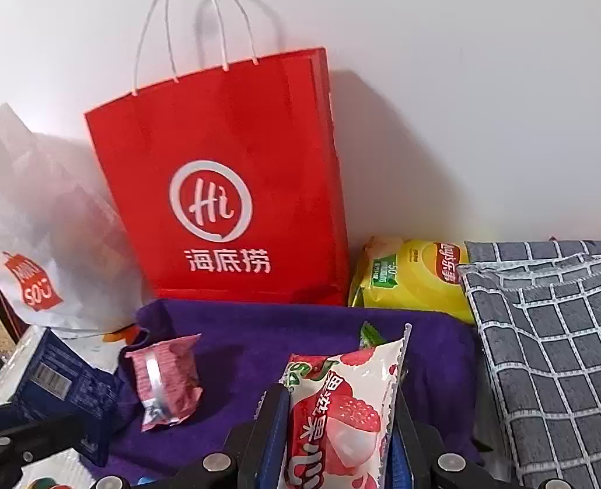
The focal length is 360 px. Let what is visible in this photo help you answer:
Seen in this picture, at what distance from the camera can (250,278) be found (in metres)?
0.36

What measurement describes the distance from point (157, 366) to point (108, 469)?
105 mm

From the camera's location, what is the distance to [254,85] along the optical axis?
0.25m

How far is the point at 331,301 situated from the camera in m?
0.36

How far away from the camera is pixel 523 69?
29.6 centimetres

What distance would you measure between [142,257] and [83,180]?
14.2cm

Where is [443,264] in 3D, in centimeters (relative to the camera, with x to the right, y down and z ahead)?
(15.6, 1.9, 37.3)

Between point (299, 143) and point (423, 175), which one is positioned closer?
point (299, 143)

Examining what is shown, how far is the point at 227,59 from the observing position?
0.35 meters

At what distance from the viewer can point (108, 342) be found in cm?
40.9

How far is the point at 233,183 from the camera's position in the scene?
309 mm

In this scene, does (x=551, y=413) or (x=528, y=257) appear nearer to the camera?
(x=551, y=413)

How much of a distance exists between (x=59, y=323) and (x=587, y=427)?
605mm

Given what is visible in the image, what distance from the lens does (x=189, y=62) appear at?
35.5 centimetres

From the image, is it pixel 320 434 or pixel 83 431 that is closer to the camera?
pixel 320 434

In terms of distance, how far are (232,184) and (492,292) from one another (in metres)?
0.26

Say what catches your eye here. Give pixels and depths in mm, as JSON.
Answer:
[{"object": "yellow chip bag", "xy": [415, 280], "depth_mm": 361}, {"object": "grey checked cloth", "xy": [590, 350], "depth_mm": 254}]

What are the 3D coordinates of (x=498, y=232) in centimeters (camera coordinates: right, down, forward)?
(24.5, -2.3, 40.4)
